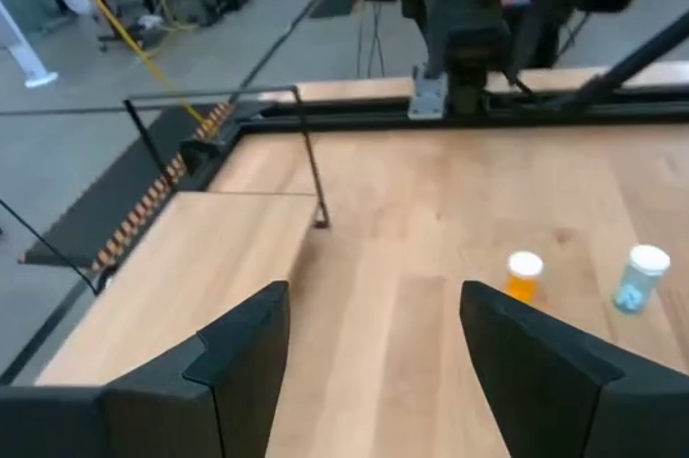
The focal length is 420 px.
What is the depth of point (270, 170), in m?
0.620
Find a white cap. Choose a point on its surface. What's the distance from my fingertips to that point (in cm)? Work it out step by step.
Where the fingertips would meet: at (373, 304), depth ≈ 11.0 cm
White cap: at (524, 260), depth ≈ 34.7 cm
Ahead = object depth - fingertip depth = 34.7 - 11.0 = 23.7 cm
Right of the fingertips ≈ 14.9 cm
Down from the fingertips ≈ 0.5 cm
Distance = √(ahead² + right² + down²) = √(23.7² + 14.9² + 0.5²) = 28.0 cm
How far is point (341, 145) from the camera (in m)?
0.637
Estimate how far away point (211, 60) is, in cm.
343.4
